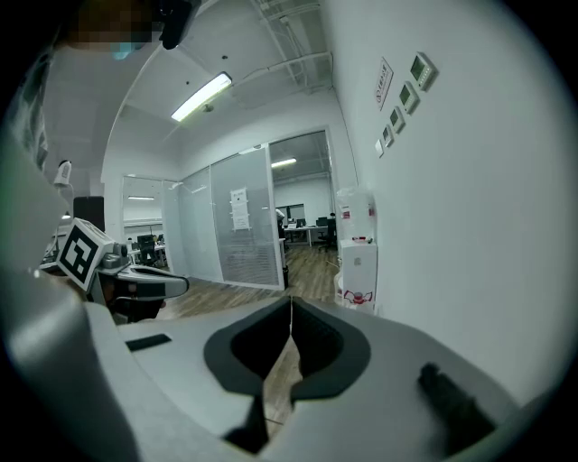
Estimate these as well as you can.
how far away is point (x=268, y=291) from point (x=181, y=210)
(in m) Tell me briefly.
Just about 2.83 m.
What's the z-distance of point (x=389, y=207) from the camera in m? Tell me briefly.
0.69 m from the camera.
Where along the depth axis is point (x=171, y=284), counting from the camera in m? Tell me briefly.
0.15 m, roughly.
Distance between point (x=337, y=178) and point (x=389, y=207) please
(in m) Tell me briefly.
I'd say 1.13 m.
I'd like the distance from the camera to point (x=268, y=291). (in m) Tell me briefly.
That's 2.11 m.
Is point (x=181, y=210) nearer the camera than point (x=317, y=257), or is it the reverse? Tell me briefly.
Should be point (x=181, y=210).
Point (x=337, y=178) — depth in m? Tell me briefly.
1.67 m, roughly.
